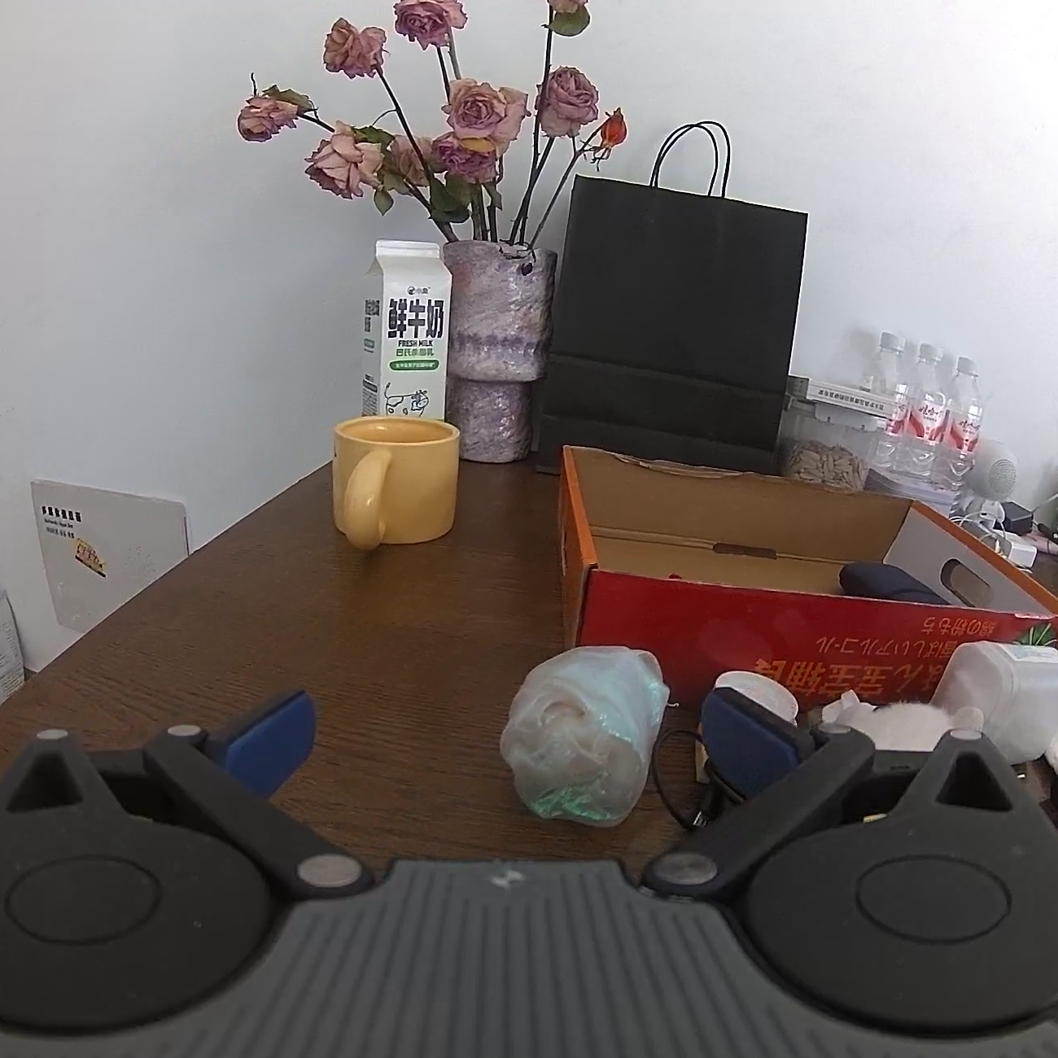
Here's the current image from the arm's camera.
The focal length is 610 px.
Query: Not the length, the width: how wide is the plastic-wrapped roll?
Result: 2.1 in wide.
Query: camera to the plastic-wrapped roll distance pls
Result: About 7.6 in from the camera.
